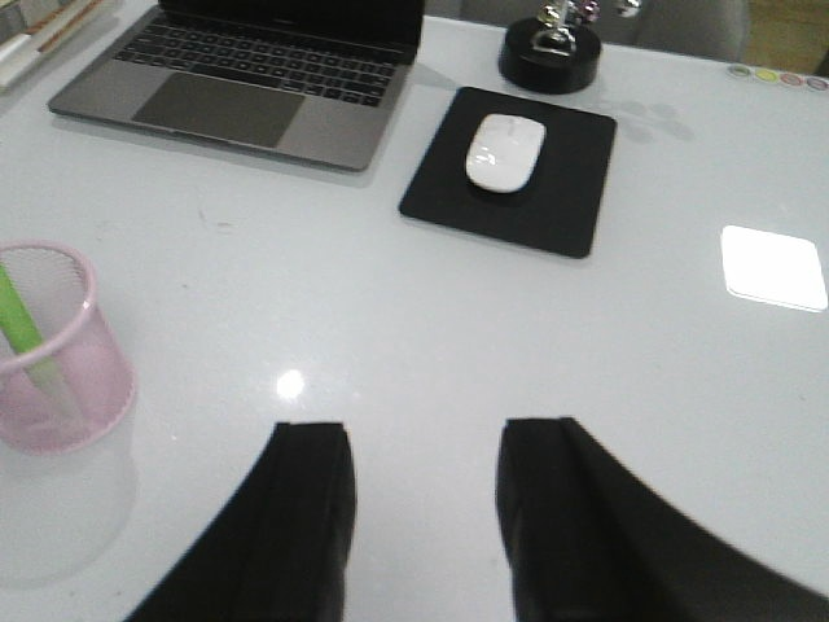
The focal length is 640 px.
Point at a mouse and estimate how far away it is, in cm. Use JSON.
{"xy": [508, 141], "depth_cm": 56.6}
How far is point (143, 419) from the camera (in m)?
0.40
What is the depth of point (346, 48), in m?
0.68
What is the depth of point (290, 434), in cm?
10.8
